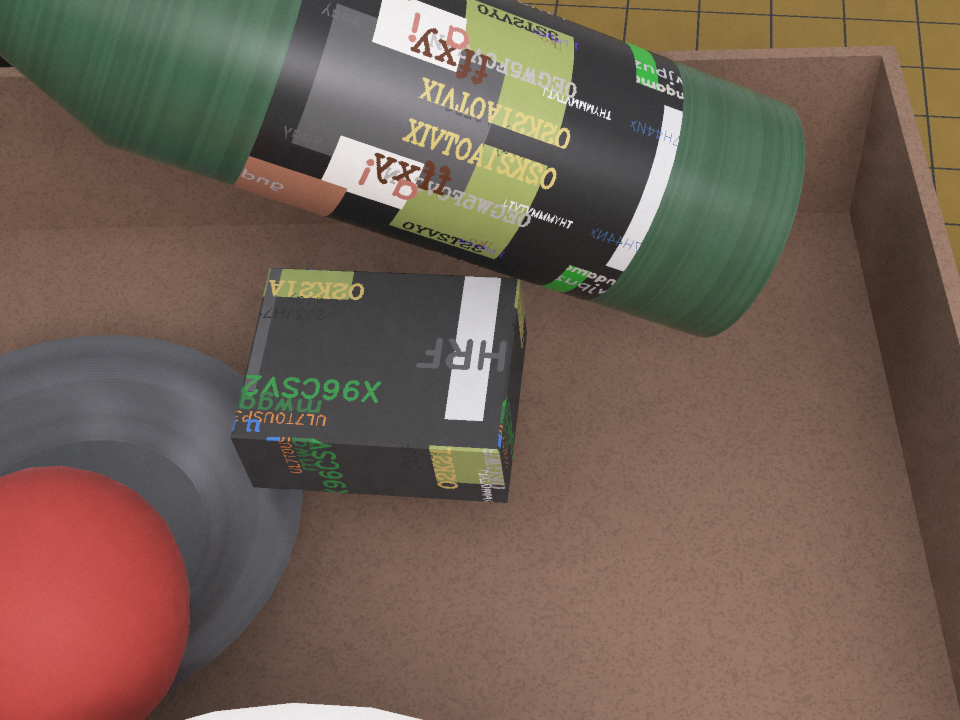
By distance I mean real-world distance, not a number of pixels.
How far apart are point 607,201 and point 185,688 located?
0.186m

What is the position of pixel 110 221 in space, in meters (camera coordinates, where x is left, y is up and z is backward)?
(0.138, 0.052, -0.560)

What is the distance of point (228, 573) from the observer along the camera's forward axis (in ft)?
1.467

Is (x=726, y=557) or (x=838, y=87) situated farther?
(x=838, y=87)

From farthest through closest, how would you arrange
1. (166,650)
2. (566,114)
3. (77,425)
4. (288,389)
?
(77,425), (288,389), (566,114), (166,650)

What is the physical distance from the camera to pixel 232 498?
1.534 feet

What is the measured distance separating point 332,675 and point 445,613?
0.126 feet

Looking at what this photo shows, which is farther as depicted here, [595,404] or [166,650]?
[595,404]

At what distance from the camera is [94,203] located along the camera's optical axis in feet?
1.816

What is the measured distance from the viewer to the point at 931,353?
1.459 feet

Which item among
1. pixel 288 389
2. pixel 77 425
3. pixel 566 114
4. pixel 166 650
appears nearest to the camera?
pixel 166 650

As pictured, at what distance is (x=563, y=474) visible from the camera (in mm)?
480

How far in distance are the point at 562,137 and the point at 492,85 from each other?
24 millimetres

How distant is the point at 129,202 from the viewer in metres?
0.553

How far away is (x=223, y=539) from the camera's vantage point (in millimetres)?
459

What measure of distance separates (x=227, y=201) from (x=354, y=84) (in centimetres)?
17.4

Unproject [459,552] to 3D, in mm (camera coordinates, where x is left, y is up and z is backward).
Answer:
(6, -59, -462)

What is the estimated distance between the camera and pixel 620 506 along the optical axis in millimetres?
471

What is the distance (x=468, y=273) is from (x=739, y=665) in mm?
179

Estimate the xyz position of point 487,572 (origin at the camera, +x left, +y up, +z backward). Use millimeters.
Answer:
(-2, -65, -457)

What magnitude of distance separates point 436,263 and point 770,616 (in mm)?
181

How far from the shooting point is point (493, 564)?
0.459m
